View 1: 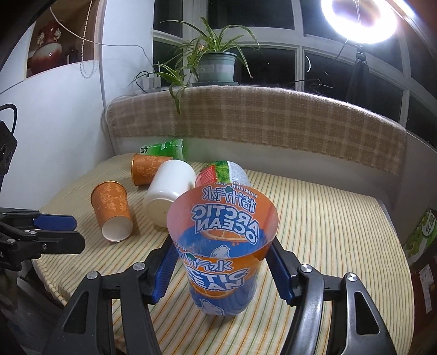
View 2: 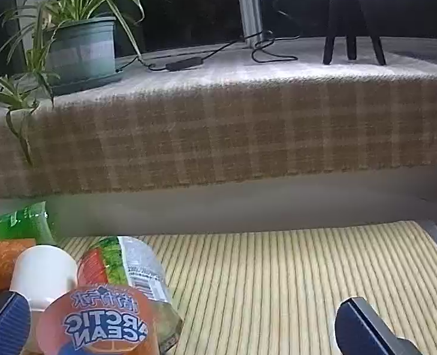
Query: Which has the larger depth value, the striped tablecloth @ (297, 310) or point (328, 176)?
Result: point (328, 176)
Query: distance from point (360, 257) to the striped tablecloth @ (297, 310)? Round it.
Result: 12 centimeters
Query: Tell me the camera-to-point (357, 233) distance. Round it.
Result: 45 centimeters
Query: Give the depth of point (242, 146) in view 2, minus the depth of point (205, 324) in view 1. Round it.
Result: 34 centimeters
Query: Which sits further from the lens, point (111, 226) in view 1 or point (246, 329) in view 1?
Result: point (111, 226) in view 1
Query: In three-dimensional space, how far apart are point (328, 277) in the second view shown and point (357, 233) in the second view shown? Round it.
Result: 10 centimeters
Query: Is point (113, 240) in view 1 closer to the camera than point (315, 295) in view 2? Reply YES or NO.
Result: YES
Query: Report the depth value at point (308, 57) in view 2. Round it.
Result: 60 centimeters
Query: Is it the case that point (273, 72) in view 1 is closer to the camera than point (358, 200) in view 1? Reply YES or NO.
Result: NO
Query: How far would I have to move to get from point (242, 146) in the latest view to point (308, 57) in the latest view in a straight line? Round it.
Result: 24 centimeters
